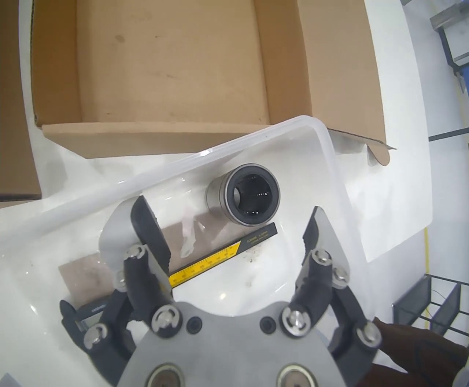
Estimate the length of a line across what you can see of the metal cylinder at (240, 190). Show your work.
True span: about 5.0 cm
Edge pixels: (230, 171), (258, 225)
Span in the image = sqrt((258 - 230)^2 + (225 - 171)^2) = 61 px
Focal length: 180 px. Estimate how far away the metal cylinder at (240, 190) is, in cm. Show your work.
Distance from the camera = focal length * true span / span in the image = 180 * 5.0 / 61 = 14.8 cm
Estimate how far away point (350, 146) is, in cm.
28.5
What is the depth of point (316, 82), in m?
0.171
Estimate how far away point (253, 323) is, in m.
0.059
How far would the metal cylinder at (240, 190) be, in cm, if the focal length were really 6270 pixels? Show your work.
Distance from the camera = focal length * true span / span in the image = 6270 * 5.0 / 61 = 513.9 cm
